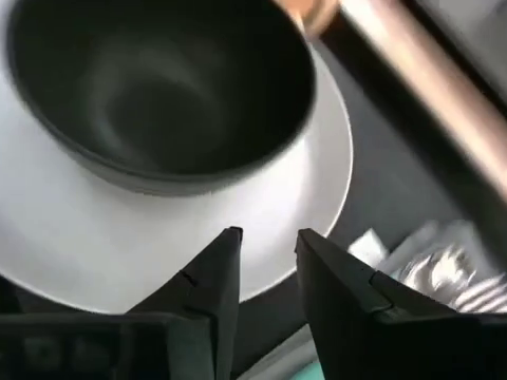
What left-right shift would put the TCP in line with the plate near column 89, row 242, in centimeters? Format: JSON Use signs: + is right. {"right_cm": -9.5}
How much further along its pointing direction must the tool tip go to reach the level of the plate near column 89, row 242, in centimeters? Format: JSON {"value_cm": 6.8}
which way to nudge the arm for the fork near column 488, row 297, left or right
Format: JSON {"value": "right"}
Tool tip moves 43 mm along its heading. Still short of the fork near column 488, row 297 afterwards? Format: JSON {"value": true}
